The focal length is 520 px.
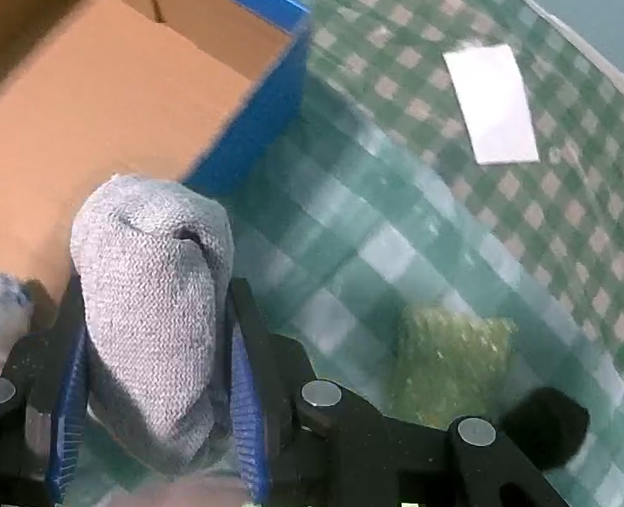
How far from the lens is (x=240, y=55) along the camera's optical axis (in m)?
0.325

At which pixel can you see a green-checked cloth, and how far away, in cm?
(561, 157), 74.0 cm

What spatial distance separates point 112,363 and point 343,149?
27.6 centimetres

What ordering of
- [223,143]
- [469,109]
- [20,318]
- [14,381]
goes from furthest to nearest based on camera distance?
1. [469,109]
2. [20,318]
3. [223,143]
4. [14,381]

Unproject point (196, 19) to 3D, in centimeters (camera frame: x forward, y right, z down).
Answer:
(31.5, -7.2, -15.5)

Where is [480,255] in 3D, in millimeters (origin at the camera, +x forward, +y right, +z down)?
(348, 116, 5)

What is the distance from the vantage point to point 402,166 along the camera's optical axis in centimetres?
35.2

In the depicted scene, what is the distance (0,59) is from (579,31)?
81.8 cm

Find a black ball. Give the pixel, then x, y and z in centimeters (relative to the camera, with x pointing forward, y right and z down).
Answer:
(548,425), at (29.4, 15.4, 10.9)

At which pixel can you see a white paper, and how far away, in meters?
[493, 102], 0.732 meters

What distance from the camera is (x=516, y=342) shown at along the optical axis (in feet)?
1.122

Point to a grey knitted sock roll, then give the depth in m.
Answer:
[154, 293], 0.094 m

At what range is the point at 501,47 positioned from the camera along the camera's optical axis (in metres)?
0.746

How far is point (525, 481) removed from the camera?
7.2 centimetres

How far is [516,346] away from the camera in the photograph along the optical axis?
342 mm

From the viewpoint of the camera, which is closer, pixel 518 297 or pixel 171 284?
pixel 171 284

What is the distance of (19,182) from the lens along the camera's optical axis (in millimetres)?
317

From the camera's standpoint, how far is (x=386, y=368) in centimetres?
32.8

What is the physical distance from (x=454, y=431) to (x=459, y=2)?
2.719 ft

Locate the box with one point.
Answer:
[265,72]

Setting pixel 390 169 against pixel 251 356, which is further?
pixel 390 169

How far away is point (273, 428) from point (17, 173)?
0.320m
